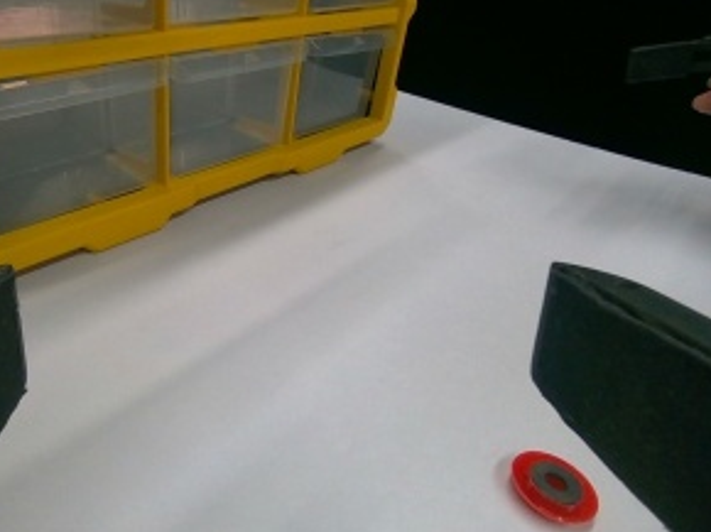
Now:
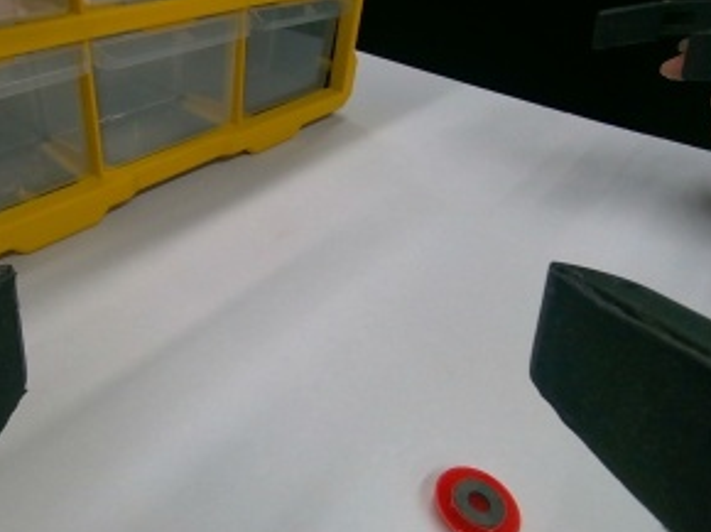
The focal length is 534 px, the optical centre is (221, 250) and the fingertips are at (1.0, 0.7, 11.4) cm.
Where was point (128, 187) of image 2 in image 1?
[191, 196]
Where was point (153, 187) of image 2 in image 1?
[212, 198]
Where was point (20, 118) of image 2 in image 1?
[88, 131]
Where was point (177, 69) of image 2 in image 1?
[230, 95]
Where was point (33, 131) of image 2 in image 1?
[98, 143]
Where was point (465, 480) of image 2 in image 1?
[540, 462]
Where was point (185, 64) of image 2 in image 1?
[237, 91]
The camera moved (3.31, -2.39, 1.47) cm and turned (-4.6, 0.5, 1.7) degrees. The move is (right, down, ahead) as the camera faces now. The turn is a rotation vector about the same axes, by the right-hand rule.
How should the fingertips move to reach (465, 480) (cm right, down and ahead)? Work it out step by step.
Same point in image 1: (540, 462)
Lens distortion: small
With the camera's turn undone = (540, 462) rotated by (4.6, -0.5, -1.7) degrees = (531, 404)
Disparity in y = 404 - 480 = -76 px
Pixels from centre = 404 - 250 = 154 px
Depth = (focal length · move down - pixels from centre · move ahead) / disparity = (534 · (-2.39) - 154 · 1.47) / (-76) = (-1276.26 - 226.38) / (-76) = -1502.64 / (-76) = 19.8 cm
Right of the camera = (x - centre x) · depth / focal length = (465 - 221) · 19.8 / 534 = 9.0 cm
Down from the camera = (y - centre y) · depth / focal length = (480 - 250) · 19.8 / 534 = 8.5 cm
From the fingertips = (right, down, depth) - fingertips = (9.0, 8.5, 19.8) - (1.0, 0.7, 11.4) = (8.0, 7.8, 8.4) cm
Between the fingers? no
